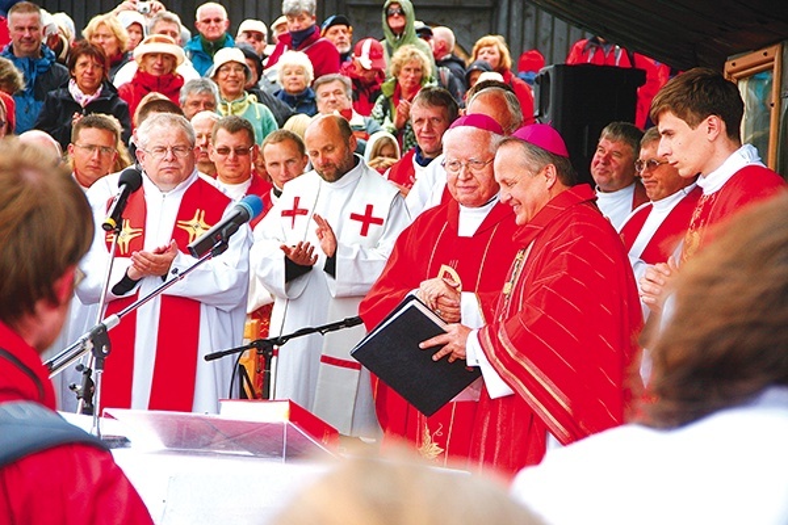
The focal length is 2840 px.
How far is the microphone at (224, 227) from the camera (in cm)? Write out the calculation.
Opposite edges: (194, 258), (261, 199)
Physical size across the line of sight ~ 34.7 cm
Size in pixels = sqrt((261 - 194)**2 + (258 - 199)**2) = 89 px
Depth = focal length * physical size / size in pixels = 2840 * 34.7 / 89 = 1107.3 cm
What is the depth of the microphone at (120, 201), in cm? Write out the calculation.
Opposite edges: (135, 166), (112, 232)
Physical size across the line of sight ~ 27.6 cm
Size in pixels = sqrt((135 - 112)**2 + (232 - 166)**2) = 70 px
Depth = focal length * physical size / size in pixels = 2840 * 27.6 / 70 = 1119.8 cm
